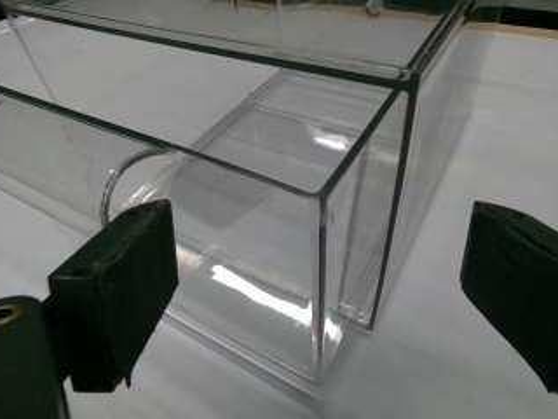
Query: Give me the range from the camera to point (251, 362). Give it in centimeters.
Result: 15.2cm from the camera.
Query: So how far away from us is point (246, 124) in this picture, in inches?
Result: Roughly 10.5in from the viewpoint.
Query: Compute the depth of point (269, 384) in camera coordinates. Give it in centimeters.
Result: Estimated at 14.5cm.
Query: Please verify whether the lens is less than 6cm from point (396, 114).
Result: No.
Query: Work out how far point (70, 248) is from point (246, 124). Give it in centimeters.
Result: approx 13.5cm
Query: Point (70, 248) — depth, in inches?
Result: Close to 7.9in.
